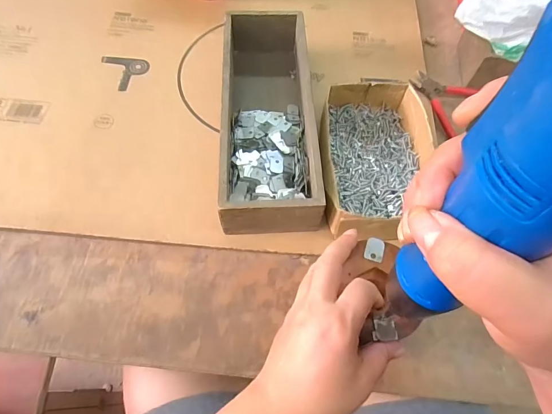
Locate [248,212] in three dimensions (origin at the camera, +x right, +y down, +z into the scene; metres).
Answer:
(-0.026, 0.005, 0.345)

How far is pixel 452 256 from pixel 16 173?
0.45 metres

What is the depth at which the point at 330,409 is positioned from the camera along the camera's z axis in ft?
0.72

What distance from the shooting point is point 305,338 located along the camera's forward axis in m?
0.23

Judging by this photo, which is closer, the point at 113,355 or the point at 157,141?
the point at 113,355

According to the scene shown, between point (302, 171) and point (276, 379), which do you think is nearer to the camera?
point (276, 379)

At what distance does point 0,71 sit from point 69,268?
0.29 metres

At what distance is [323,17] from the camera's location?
1.794 ft

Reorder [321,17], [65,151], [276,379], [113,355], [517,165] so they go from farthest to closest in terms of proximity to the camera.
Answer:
[321,17]
[65,151]
[113,355]
[276,379]
[517,165]

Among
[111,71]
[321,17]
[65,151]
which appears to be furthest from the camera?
[321,17]

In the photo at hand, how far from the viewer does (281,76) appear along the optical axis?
48.8cm

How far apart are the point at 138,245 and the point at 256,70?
0.28 meters

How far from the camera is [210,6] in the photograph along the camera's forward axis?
553mm

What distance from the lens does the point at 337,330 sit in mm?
228

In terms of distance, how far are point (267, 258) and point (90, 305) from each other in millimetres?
180

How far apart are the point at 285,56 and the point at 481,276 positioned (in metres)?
0.46

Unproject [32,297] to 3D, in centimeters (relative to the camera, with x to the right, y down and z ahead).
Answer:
(-23.9, 8.9, 36.7)

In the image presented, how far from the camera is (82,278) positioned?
37.8 cm

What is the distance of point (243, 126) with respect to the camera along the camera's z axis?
0.44 m

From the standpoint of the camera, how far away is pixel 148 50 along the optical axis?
506mm

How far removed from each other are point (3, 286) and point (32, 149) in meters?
0.16

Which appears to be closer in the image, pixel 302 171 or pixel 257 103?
pixel 302 171

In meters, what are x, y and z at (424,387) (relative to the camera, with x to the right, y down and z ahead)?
(0.140, 0.170, 0.342)
